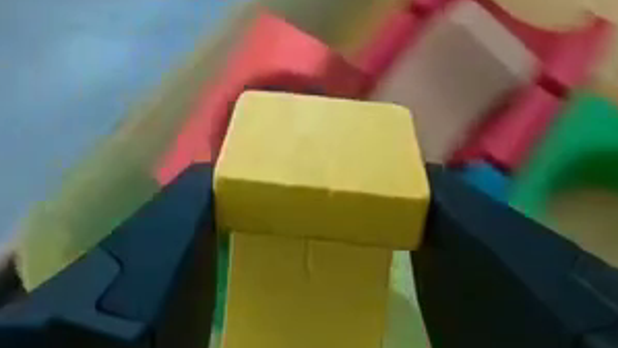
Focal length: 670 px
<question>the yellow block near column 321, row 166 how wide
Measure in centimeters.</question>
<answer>3.0 cm</answer>
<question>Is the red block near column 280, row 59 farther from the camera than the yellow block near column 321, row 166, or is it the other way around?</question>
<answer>The red block</answer>
